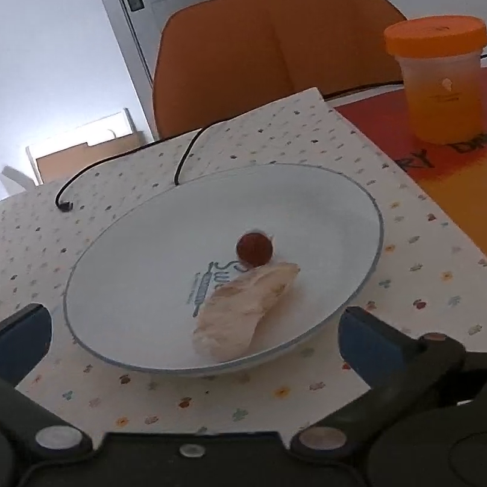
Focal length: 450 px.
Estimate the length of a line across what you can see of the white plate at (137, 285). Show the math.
True size ≈ 19.6 cm
Opposite edges: (68, 326), (381, 218)
Size in the image = √((381 - 68)² + (326 - 218)²) = 331 px
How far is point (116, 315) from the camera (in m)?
0.285
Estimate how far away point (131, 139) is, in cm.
180.0
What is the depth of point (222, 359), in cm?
21.0
